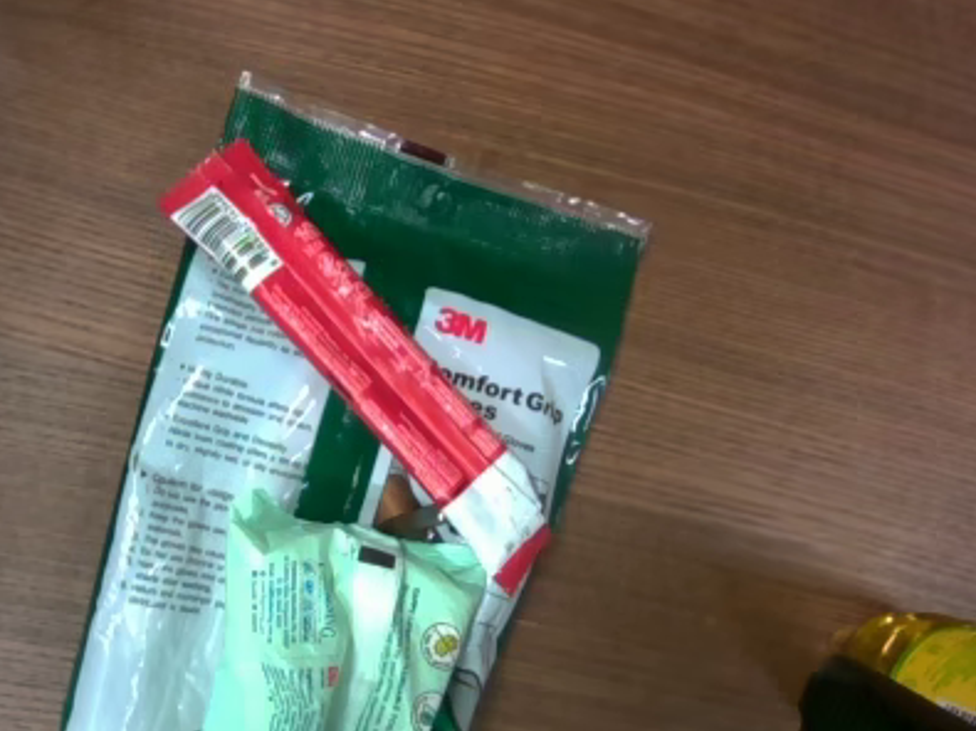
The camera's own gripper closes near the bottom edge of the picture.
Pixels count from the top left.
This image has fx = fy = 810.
Question: Does the TCP fall short of the green packet at pixel (352, 601) after 20 centimetres along its heading?
Answer: No

Question: sideways offset the green packet at pixel (352, 601) vs gripper
[centimeters] Write numbers in words.
Answer: Left by one centimetre

